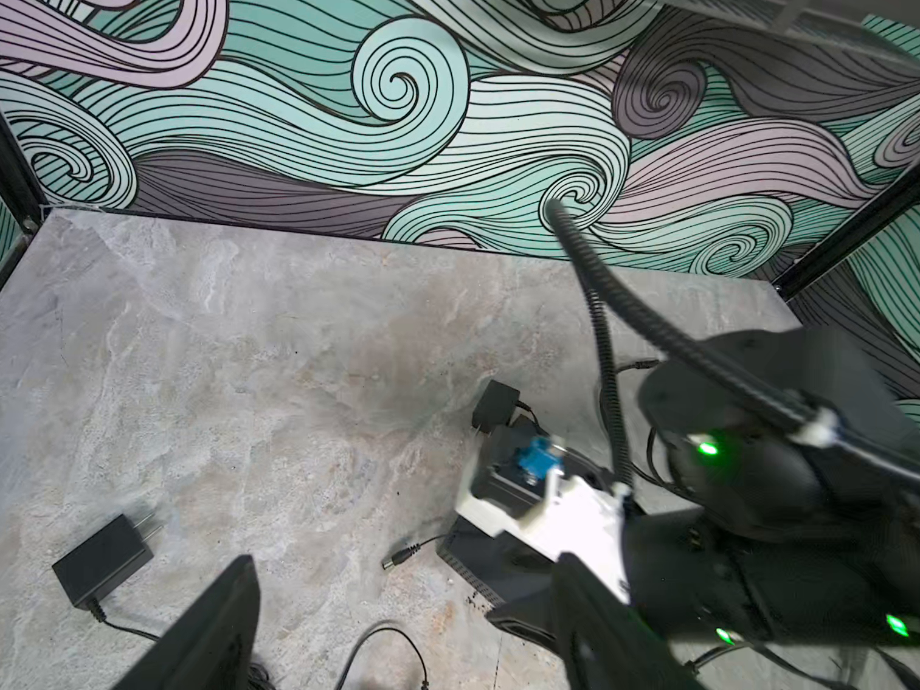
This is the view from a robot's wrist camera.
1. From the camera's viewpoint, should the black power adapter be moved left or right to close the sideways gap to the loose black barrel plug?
right
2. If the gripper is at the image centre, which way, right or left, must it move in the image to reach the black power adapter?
left
